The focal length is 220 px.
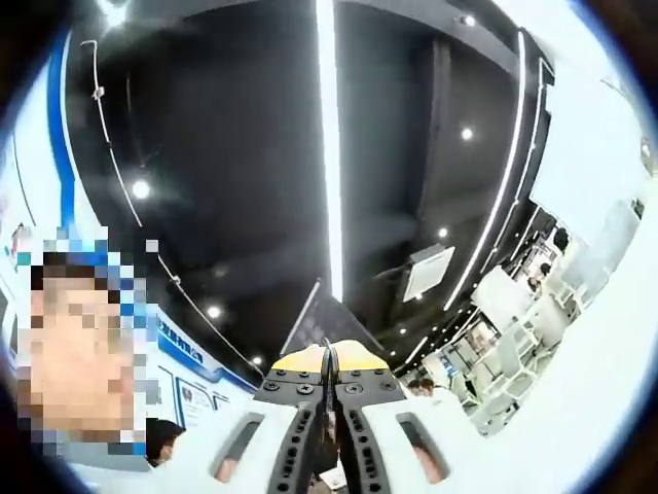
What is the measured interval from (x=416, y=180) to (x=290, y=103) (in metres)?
1.766

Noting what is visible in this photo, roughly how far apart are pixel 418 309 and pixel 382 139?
3791 mm

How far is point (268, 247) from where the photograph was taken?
2312 millimetres

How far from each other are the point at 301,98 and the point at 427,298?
14.359ft

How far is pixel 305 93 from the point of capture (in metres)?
1.478

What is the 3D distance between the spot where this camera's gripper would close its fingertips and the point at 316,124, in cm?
195.1

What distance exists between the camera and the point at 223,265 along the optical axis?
7.375 ft

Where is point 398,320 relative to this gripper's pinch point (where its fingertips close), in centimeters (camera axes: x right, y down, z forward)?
(151.0, 149.3, 433.7)

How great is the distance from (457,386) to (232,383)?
319.6cm

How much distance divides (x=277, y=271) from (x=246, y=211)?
854 millimetres

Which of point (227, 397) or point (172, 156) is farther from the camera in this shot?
point (227, 397)

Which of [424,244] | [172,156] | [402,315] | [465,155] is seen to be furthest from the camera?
[402,315]

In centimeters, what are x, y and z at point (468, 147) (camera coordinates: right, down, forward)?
(196.5, -145.5, 236.4)

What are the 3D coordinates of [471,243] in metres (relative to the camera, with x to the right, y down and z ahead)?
(2.839, -0.142, 3.687)

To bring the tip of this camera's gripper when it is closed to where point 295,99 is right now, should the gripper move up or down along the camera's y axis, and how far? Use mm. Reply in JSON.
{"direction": "up", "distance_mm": 1325}

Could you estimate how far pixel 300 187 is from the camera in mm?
2027

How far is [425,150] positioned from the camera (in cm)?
225.3

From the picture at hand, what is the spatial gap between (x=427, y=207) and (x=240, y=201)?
7.829ft

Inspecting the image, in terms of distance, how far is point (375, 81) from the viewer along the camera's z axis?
1.615 meters

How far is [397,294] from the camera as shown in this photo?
12.381 feet

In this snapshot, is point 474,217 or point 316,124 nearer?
point 316,124

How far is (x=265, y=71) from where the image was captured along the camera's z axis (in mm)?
1258

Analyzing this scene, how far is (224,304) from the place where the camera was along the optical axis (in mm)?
2573

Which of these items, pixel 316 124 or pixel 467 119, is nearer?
pixel 316 124

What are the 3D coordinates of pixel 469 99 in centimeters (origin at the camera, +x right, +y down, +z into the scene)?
(184.5, -199.5, 188.9)

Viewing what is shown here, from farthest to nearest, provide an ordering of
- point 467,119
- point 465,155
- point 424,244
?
point 424,244
point 465,155
point 467,119

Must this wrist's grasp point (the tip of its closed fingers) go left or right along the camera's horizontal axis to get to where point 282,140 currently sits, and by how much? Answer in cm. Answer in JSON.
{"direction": "left", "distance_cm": 42.2}
